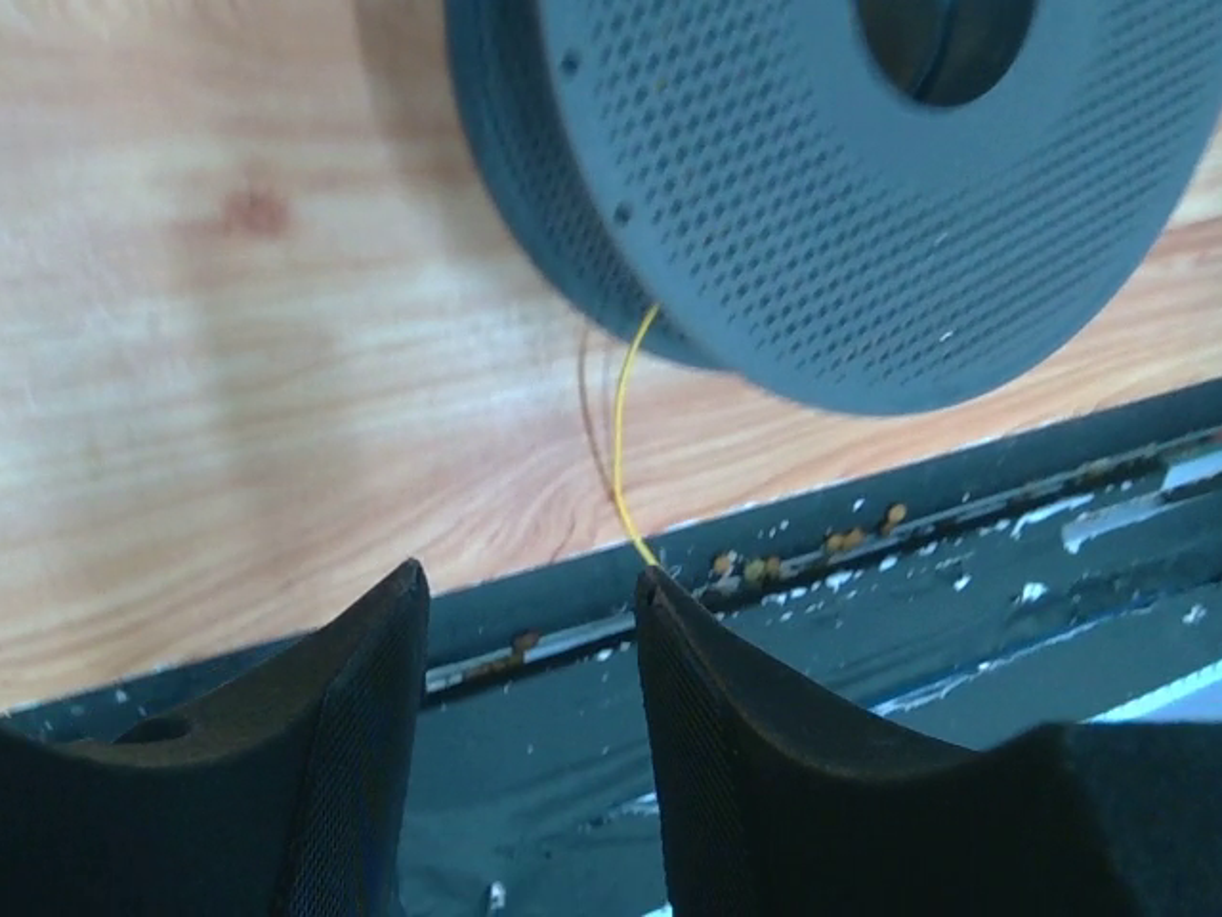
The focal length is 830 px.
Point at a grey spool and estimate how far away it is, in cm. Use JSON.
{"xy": [877, 230], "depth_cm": 19.0}
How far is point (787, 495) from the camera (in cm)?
28.9
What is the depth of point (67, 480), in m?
0.207
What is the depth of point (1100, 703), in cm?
38.0
